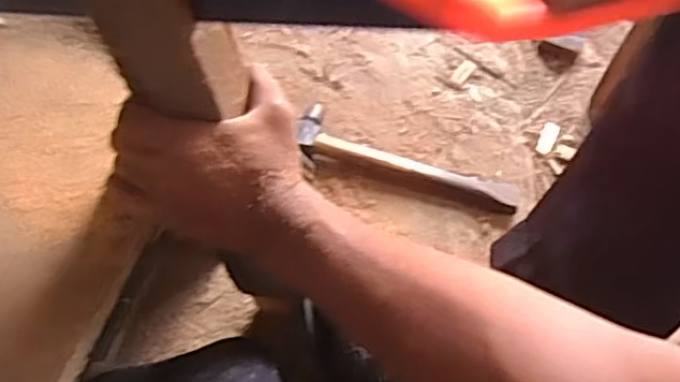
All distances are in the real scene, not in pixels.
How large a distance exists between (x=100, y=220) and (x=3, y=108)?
0.12 meters

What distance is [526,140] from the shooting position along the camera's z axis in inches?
30.96

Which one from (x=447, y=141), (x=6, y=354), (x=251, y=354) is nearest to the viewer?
(x=6, y=354)

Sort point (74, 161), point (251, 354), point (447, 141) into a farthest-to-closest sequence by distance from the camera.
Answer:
point (447, 141), point (251, 354), point (74, 161)

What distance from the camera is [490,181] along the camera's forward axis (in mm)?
715

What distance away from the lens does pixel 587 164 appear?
1.423ft

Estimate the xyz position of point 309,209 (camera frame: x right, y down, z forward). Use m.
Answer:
(-0.018, 0.011, 0.380)

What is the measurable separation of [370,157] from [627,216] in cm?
32.4

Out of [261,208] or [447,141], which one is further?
[447,141]

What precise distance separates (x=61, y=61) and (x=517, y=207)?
46.3cm

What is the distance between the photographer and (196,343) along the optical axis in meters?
0.60

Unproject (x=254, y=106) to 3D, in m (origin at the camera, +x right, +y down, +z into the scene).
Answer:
(-0.053, -0.052, 0.407)

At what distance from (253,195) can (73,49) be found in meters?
0.21

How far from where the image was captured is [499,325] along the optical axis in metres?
0.26

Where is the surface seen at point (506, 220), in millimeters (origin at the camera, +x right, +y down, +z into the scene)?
(176, 31, 694)

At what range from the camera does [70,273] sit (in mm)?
395

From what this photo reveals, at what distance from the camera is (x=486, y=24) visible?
0.28 m

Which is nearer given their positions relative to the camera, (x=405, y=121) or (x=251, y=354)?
(x=251, y=354)

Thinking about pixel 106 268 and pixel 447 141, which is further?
pixel 447 141

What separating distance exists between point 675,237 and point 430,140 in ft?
1.16

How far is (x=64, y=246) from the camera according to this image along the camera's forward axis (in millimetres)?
404

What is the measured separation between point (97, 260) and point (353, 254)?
16.9 centimetres

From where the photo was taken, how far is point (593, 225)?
43.6cm
